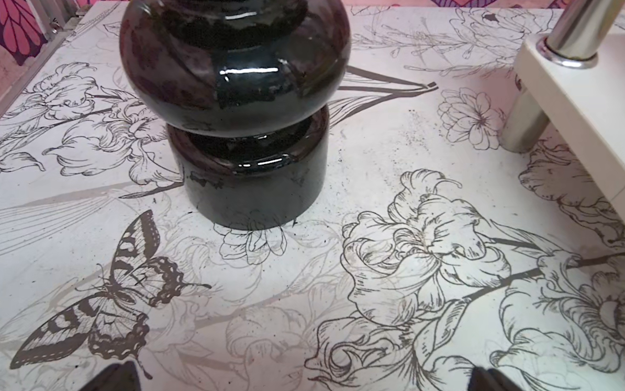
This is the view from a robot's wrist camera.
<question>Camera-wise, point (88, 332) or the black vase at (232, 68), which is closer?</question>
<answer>the black vase at (232, 68)</answer>
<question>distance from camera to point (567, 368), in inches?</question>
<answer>Depth: 6.5 inches.</answer>
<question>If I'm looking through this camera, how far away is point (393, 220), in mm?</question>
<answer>Its depth is about 211 millimetres.</answer>
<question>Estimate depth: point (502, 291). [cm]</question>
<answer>About 18.6 centimetres.</answer>
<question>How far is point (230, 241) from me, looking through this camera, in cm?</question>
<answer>About 20.1 centimetres.</answer>
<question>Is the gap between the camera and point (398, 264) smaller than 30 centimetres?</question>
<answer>yes</answer>
